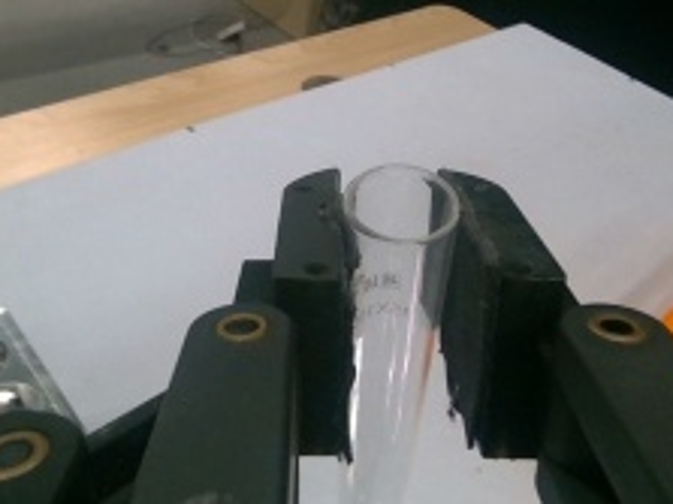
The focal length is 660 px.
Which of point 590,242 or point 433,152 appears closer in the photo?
point 590,242

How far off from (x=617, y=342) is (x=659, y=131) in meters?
0.53

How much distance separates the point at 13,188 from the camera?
14.71 inches

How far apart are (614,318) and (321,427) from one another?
1.51 inches

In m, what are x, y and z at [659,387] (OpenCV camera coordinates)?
(0.031, 0.013, 0.064)

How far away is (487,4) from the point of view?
4.788 ft

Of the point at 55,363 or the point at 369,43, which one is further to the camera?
the point at 369,43

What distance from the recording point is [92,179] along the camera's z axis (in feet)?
1.28

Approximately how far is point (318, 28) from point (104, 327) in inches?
71.37

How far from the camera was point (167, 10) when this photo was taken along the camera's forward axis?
6.779ft

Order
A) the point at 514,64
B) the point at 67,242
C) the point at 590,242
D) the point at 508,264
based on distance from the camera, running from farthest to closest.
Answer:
the point at 514,64 → the point at 590,242 → the point at 67,242 → the point at 508,264

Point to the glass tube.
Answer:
[387, 321]

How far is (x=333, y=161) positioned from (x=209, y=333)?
0.38 metres

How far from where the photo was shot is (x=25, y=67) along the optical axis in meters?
1.70

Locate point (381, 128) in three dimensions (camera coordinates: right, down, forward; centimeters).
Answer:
(3.3, -9.1, 47.9)

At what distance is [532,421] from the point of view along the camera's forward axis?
3.36 inches

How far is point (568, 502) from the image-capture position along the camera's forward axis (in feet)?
0.24

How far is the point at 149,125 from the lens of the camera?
0.47m
